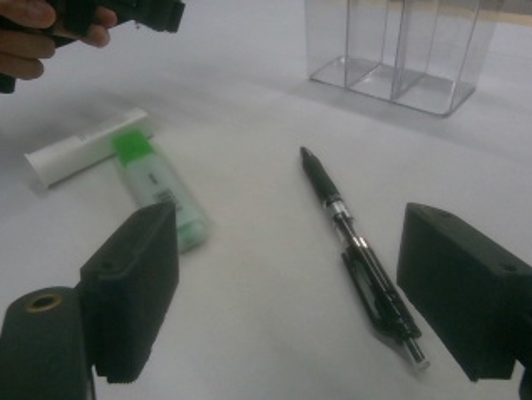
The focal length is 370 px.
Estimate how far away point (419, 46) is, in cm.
24.4
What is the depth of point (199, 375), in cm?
15.0
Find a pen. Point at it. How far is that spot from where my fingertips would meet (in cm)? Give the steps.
Where the fingertips would meet: pixel (284, 222), depth ≈ 11.2 cm
Pen: pixel (345, 226), depth ≈ 18.7 cm
Forward = object depth − fingertip depth = 18.7 − 11.2 = 7.5 cm
Right of the fingertips ≈ 3.8 cm
Down from the fingertips ≈ 0.7 cm
Straight-line distance = √(forward² + right² + down²) = √(7.5² + 3.8² + 0.7²) = 8.4 cm
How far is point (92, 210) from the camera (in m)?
0.233
